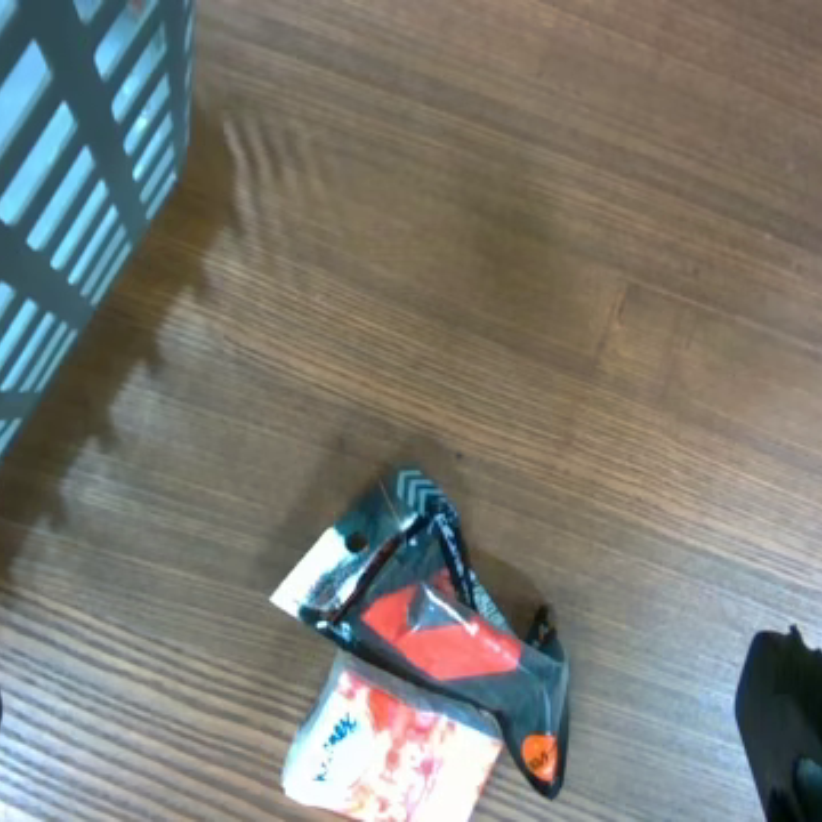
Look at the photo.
1. Tell me how much farther the gripper must advance to line up with the packet at pixel <382, 585>. Answer in cm.
Roughly 16.9 cm.
2. How far left or right of the fingertips is the packet at pixel <382, 585>? Answer in cm.
About 0.5 cm right, I think.
